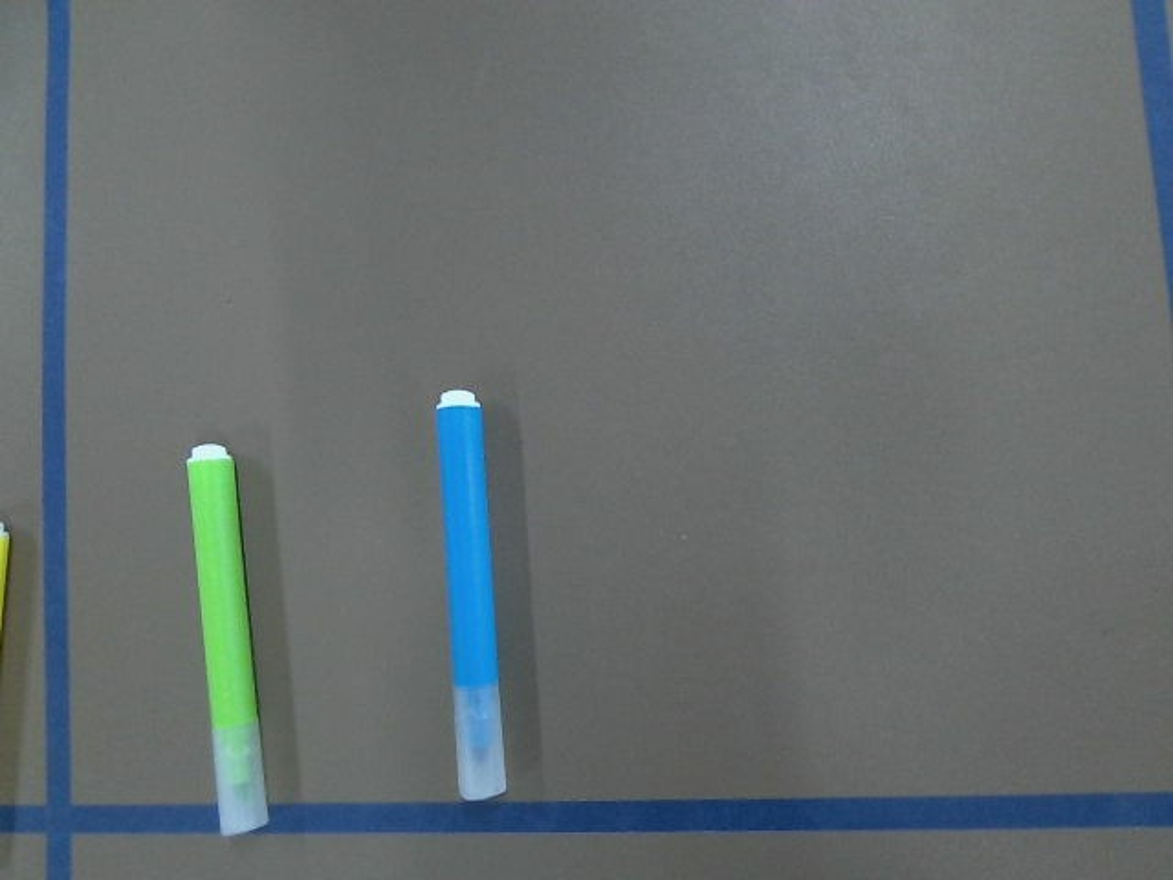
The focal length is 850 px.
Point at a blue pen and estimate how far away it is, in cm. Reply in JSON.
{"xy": [459, 413], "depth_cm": 28.5}
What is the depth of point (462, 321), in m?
0.302
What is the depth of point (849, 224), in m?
0.283
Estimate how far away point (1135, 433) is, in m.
0.262
